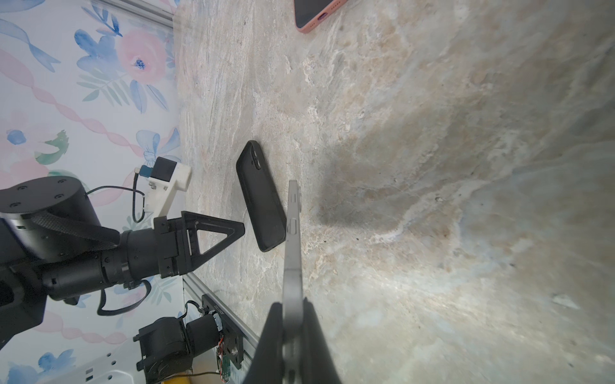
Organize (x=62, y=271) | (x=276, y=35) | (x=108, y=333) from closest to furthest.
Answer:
(x=62, y=271), (x=276, y=35), (x=108, y=333)

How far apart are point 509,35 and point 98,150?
78.4cm

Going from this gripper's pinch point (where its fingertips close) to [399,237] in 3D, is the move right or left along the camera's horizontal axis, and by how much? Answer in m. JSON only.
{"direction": "right", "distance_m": 0.090}

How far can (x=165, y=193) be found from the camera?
11.20 inches

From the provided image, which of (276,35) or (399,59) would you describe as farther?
(276,35)

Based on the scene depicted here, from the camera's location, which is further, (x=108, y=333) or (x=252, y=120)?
(x=108, y=333)

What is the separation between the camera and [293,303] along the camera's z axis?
0.264 feet

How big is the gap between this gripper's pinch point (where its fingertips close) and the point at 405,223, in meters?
0.125

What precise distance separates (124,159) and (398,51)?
0.711 metres

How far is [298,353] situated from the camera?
0.229 ft

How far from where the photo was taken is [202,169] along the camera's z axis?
52.0 centimetres

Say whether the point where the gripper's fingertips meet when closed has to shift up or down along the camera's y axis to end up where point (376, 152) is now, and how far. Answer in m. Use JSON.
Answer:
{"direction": "up", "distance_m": 0.083}

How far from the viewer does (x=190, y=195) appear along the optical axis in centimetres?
60.6

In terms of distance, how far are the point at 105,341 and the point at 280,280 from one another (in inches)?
24.86

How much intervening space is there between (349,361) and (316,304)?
0.060m

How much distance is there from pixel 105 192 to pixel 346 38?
686 millimetres

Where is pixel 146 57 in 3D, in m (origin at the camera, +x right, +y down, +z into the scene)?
(-0.436, -0.383, 0.650)

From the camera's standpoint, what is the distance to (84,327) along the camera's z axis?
1.840ft

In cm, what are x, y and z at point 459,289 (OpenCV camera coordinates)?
(11.7, 6.3, 14.9)

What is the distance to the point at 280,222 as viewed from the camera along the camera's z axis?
0.977 feet

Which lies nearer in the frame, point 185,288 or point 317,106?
point 317,106

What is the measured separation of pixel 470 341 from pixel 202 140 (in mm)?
534

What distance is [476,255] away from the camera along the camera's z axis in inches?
5.55

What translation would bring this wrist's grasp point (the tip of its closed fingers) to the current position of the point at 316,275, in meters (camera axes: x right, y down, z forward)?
(0.030, 0.040, 0.157)

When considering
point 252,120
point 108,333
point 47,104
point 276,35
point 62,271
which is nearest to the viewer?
point 62,271

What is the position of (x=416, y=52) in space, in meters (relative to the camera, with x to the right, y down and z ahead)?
(0.093, -0.098, 0.160)

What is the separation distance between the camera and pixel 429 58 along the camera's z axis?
0.154m
